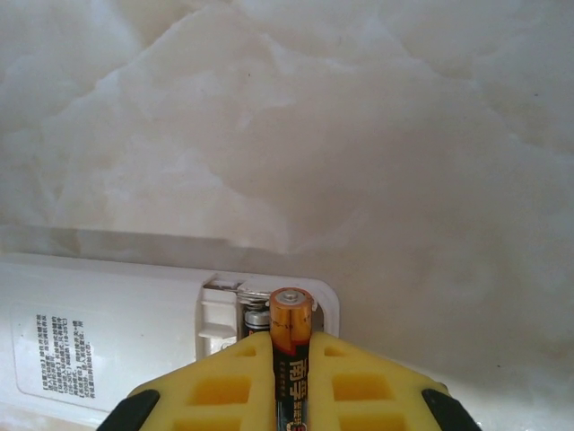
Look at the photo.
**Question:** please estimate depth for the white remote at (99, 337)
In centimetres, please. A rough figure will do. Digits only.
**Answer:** 10

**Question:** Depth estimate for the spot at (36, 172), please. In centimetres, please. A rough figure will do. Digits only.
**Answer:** 13

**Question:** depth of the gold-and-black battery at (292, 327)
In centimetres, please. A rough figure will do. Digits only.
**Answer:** 8

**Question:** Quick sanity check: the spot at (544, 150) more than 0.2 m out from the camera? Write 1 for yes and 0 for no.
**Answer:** 0

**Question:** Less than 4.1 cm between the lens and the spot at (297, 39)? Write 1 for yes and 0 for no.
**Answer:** 0

